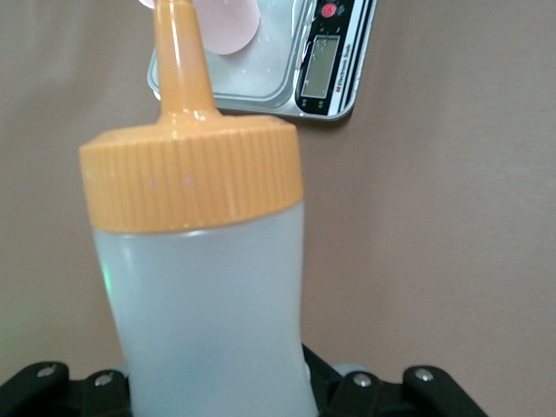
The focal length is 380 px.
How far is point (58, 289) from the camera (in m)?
0.410
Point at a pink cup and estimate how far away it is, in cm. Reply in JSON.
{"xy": [226, 5], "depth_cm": 26.5}
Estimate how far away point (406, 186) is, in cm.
29.4
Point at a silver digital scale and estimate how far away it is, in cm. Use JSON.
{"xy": [299, 66], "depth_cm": 31.8}
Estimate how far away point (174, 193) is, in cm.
7.7
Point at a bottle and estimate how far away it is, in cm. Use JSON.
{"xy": [195, 192], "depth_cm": 7.7}
